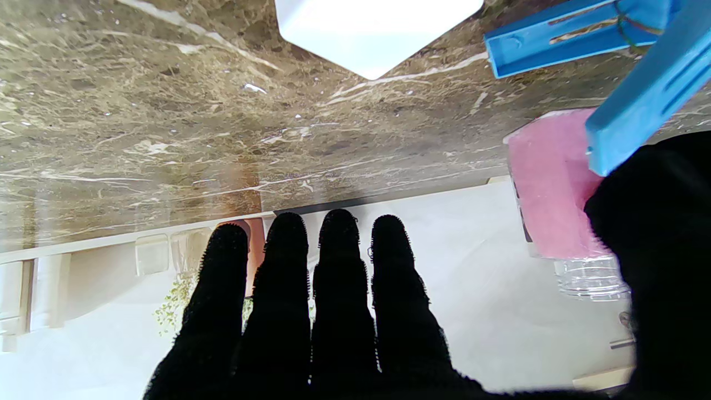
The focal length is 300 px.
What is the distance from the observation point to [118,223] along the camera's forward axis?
1.506 ft

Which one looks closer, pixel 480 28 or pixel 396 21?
pixel 396 21

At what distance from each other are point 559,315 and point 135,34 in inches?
32.32

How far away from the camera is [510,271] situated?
666mm

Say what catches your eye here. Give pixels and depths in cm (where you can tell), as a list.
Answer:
- pink bottle (552, 205)
- white block (372, 30): 11.7 cm
- clip (590, 44): 15.5 cm

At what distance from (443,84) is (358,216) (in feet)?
1.54

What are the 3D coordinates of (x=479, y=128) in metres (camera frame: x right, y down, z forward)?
(0.142, -0.075, 0.321)

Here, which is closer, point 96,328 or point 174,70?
point 174,70

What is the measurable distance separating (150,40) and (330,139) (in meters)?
0.17

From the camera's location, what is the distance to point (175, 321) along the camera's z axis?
0.60 metres

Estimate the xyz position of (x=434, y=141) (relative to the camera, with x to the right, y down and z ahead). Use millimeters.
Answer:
(99, -64, 338)

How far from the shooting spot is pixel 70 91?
0.536 ft

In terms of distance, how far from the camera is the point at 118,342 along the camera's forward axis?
1.939ft

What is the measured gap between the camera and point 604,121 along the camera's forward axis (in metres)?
0.10

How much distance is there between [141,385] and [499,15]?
78.4 centimetres

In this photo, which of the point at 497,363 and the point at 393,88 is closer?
the point at 393,88

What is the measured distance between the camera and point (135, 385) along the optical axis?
580mm

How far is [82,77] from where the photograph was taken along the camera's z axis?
154 mm
